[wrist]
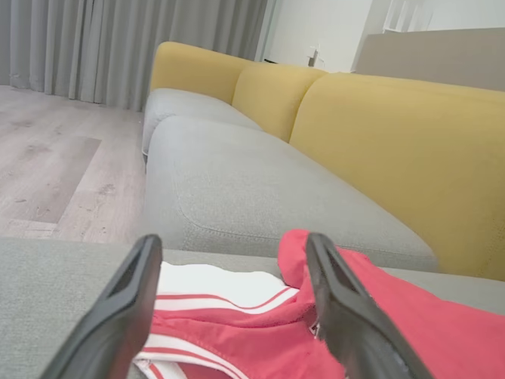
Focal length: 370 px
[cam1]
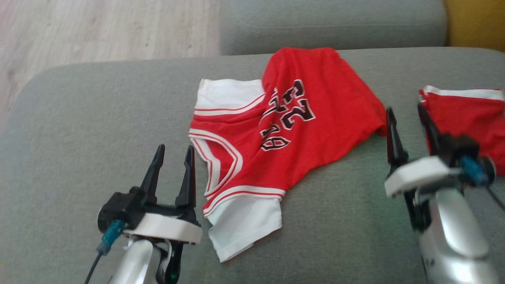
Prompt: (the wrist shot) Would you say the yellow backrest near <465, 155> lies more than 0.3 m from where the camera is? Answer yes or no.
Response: Yes

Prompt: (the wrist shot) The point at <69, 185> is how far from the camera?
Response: Roughly 1.44 m

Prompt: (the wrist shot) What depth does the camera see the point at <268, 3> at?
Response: Roughly 3.45 m

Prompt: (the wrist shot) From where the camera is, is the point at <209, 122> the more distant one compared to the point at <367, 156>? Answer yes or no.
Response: Yes

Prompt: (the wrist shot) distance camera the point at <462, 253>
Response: Roughly 0.77 m

